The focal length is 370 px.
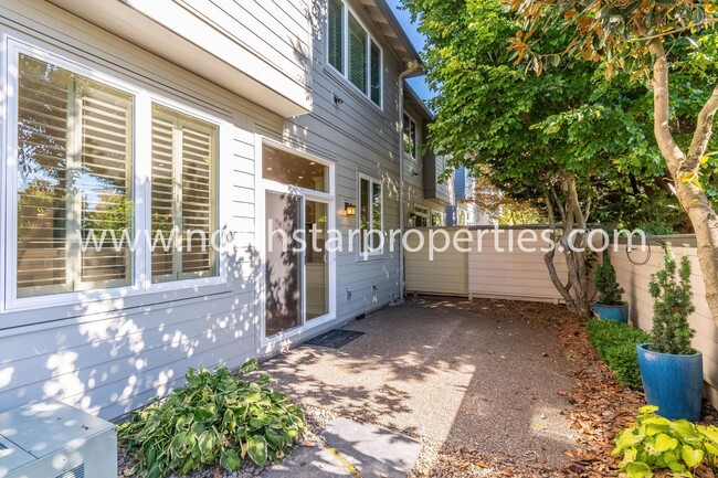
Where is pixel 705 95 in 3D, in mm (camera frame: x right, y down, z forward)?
(4444, -1843, 4750)

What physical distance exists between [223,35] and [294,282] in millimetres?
3162

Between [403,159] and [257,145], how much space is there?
604cm

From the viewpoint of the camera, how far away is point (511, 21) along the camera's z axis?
5.30 m

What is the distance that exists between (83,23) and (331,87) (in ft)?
12.4

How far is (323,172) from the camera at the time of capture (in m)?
6.11

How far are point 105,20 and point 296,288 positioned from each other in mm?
3633

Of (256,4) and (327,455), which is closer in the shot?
(327,455)

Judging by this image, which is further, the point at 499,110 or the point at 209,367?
the point at 499,110

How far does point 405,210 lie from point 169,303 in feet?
25.4

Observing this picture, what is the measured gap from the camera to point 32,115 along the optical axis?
256 centimetres

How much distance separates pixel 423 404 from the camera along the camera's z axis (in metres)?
3.42

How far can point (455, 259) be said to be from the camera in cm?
947

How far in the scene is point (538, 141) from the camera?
6.01 m

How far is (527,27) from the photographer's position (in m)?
2.83

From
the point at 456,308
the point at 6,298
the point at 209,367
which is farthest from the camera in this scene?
the point at 456,308

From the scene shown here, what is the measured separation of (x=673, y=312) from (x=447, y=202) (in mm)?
12028

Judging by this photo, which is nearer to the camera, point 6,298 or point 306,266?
point 6,298

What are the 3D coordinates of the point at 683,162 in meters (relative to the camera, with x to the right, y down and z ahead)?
(2.12, -0.50, 2.43)

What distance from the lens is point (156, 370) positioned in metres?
3.25

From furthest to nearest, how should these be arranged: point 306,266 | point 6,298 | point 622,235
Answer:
point 622,235
point 306,266
point 6,298

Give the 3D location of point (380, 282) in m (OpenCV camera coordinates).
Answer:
(0.47, 0.95, 8.13)

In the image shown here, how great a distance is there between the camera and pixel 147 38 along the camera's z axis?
305 cm
